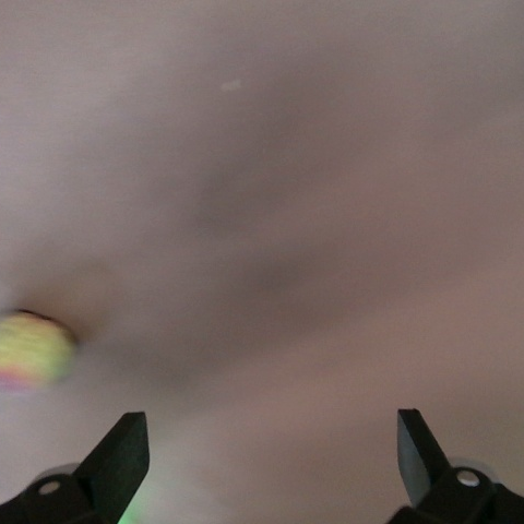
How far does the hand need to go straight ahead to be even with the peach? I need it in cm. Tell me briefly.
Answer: 23.7 centimeters from the fingertips.
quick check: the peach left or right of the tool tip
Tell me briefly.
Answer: Going by the photo, left.
